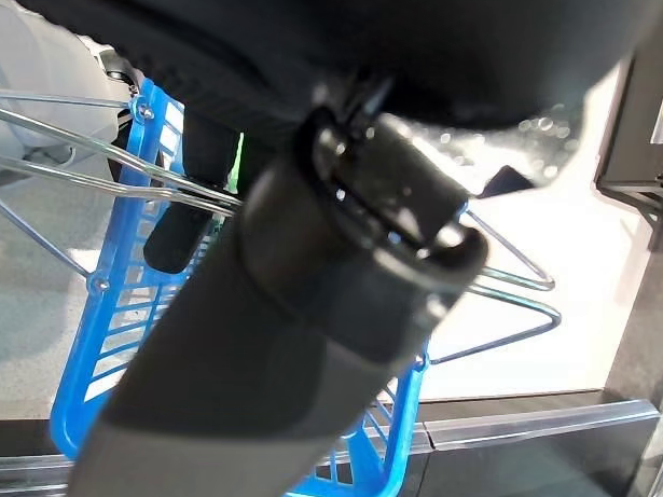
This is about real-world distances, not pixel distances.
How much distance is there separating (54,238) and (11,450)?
0.278 metres

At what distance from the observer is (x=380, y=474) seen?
0.252 m

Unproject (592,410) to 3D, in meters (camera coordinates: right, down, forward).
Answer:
(0.651, 0.404, 0.793)

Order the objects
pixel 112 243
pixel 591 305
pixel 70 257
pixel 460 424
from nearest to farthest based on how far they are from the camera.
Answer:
pixel 112 243 < pixel 70 257 < pixel 460 424 < pixel 591 305

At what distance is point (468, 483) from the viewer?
61.3 centimetres

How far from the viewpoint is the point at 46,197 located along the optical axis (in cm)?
41.4

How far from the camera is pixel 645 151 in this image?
70.4 centimetres

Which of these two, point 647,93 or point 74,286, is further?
point 647,93

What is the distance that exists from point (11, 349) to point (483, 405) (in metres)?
0.883

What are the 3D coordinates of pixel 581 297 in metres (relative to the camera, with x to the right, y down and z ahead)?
(0.670, 0.131, 0.872)

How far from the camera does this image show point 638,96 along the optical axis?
740mm

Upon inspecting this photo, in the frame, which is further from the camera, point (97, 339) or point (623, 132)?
point (623, 132)

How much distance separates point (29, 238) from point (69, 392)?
30.1 cm

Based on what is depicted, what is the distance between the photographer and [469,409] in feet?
2.346

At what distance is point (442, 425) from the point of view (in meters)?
0.613

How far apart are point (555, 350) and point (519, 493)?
37.5cm

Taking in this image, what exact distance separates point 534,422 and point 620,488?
51.5 cm

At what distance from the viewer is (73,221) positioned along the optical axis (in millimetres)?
429

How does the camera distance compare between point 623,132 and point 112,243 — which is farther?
point 623,132

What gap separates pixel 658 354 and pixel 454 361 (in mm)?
667

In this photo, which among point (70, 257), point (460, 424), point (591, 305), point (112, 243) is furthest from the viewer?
point (591, 305)

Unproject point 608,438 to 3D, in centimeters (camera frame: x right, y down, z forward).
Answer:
(69.1, 47.3, 78.3)

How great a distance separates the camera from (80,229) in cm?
43.3
